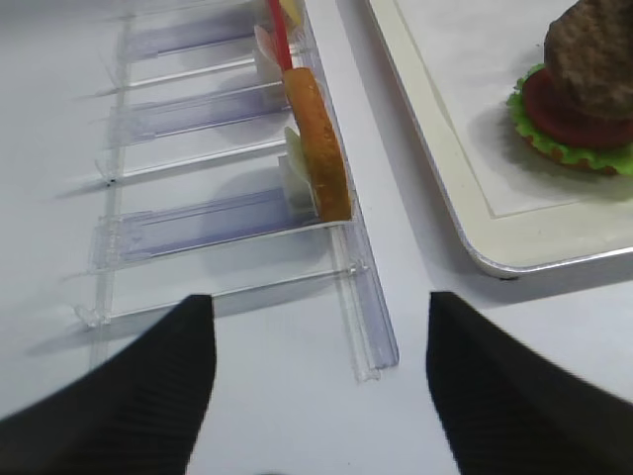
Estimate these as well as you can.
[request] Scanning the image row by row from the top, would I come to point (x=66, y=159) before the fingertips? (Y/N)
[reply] Y.
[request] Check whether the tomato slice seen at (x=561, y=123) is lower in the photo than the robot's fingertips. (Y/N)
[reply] N.
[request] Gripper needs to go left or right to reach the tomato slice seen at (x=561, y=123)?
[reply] Right.
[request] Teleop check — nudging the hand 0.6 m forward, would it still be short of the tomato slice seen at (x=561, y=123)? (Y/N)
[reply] N.
